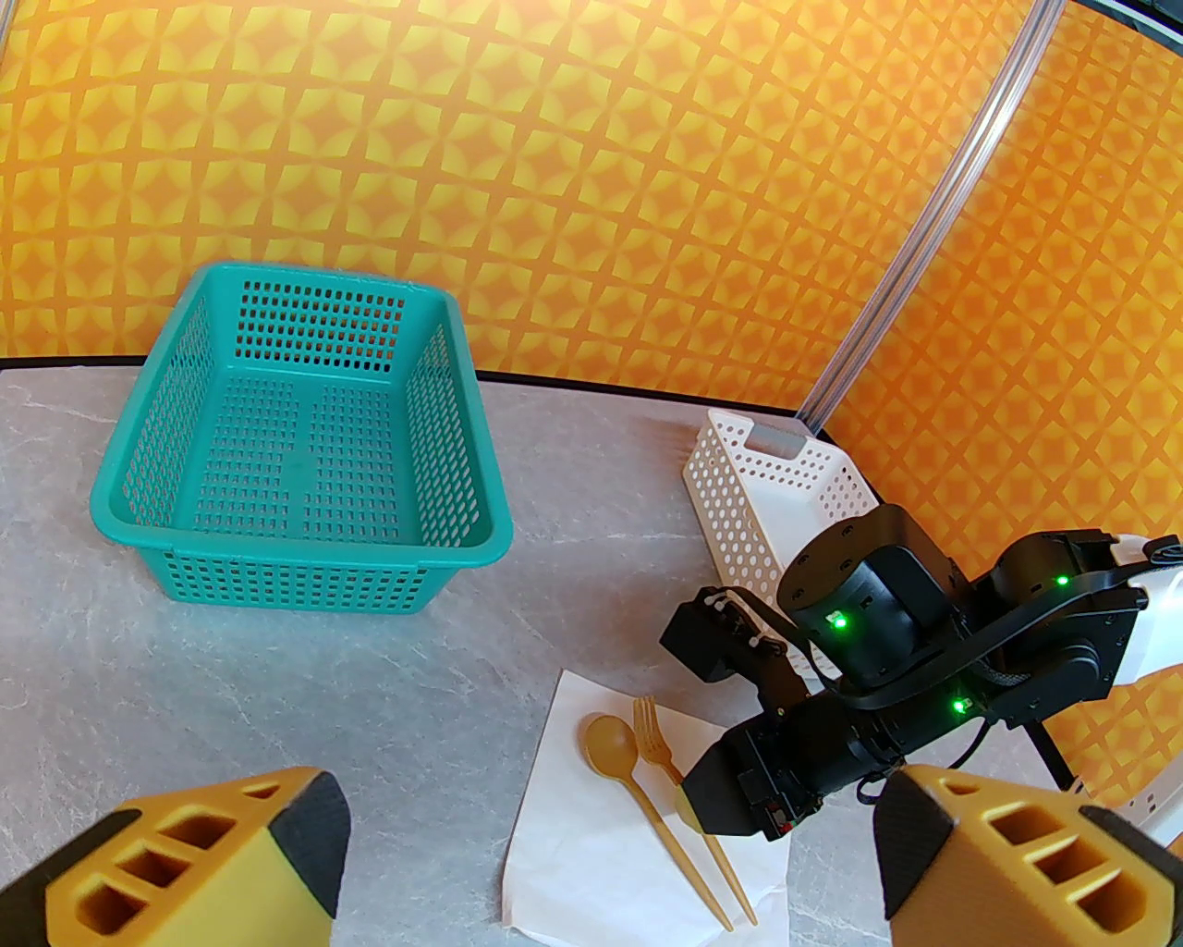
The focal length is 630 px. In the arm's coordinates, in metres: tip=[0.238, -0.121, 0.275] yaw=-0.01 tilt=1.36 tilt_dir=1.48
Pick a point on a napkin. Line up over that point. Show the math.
Napkin: at (593, 876)
Where the gripper would land: (390, 940)
Gap right in the picture: about 0.119 m
Gap up in the picture: about 0.057 m
Picture right, in the arm's axes = (cos(yaw), sin(yaw)) = (cos(-0.01), sin(-0.01)) = (1.000, -0.010)
Picture up, in the arm's axes = (-sin(yaw), cos(yaw)) = (0.010, 1.000)
Move = gap right * picture right + gap up * picture up = 0.119 * (1.000, -0.010) + 0.057 * (0.010, 1.000) = (0.120, 0.056) m
New position = tip + move = (0.238, -0.121) + (0.120, 0.056) = (0.358, -0.065) m
Distance to move = sqrt(0.120^2 + 0.056^2) = 0.132 m
Lined up to begin with (within 0.02 m)? 0.132 >= 0.02, so no
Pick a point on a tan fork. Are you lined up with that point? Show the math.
Tan fork: at (654, 751)
Where the gripper would land: (390, 940)
Gap right in the picture: about 0.167 m
Gap up in the picture: about 0.156 m
Picture right, in the arm's axes = (cos(yaw), sin(yaw)) = (cos(-0.01), sin(-0.01)) = (1.000, -0.010)
Picture up, in the arm's axes = (-sin(yaw), cos(yaw)) = (0.010, 1.000)
Move = gap right * picture right + gap up * picture up = 0.167 * (1.000, -0.010) + 0.156 * (0.010, 1.000) = (0.169, 0.154) m
New position = tip + move = (0.238, -0.121) + (0.169, 0.154) = (0.407, 0.033) m
Distance to move = sqrt(0.169^2 + 0.154^2) = 0.229 m
Lined up (within 0.02 m)? 0.229 >= 0.02, so no
